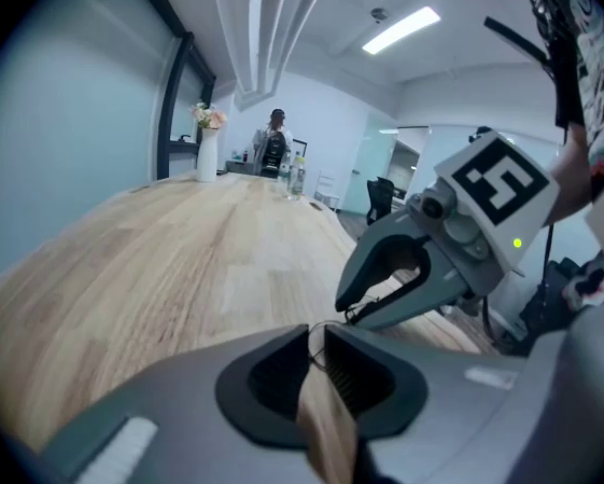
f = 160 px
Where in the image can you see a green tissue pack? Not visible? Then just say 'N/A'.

N/A

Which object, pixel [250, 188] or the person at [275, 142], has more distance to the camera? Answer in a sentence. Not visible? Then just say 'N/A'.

From the camera's viewpoint, the farther of pixel [250, 188] and the person at [275, 142] is the person at [275, 142].

